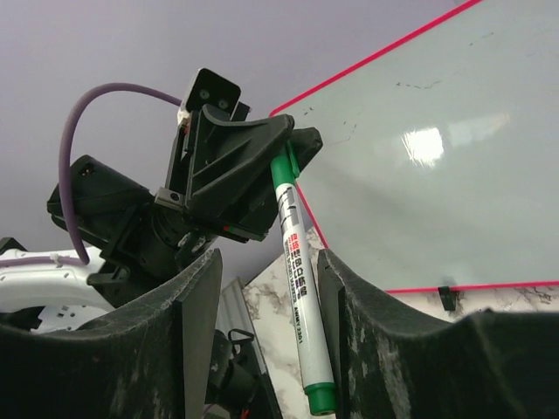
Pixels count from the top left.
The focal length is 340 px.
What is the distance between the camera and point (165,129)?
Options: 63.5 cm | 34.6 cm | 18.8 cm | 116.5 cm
63.5 cm
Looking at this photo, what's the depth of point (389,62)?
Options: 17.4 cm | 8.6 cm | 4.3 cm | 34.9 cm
34.9 cm
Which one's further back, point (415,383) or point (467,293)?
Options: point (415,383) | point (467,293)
point (467,293)
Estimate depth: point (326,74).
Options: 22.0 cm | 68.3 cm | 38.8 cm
68.3 cm
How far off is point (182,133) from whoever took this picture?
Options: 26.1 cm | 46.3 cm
26.1 cm
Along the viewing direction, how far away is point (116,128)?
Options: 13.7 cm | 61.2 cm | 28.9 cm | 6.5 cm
61.2 cm
